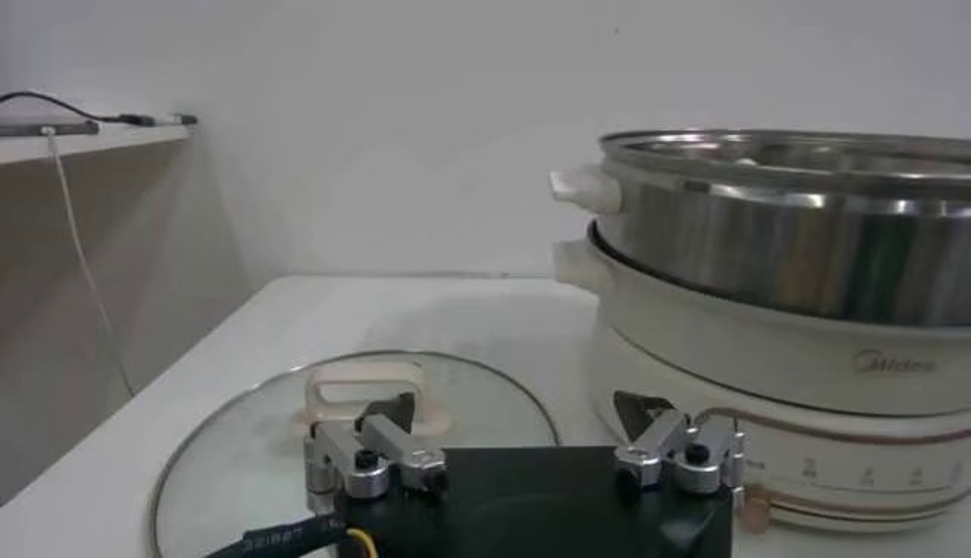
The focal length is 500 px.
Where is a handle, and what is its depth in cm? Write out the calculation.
Position in the image: (584, 188)
Edge pixels: (551, 188), (621, 188)
Apparent size = 621 - 551 = 70 px
True size ≈ 4.7 cm
Depth = focal length * true size / apparent size = 500 * 4.7 / 70 = 33.6 cm
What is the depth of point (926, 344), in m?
0.25
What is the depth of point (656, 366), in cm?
33.2
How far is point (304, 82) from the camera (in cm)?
63.8
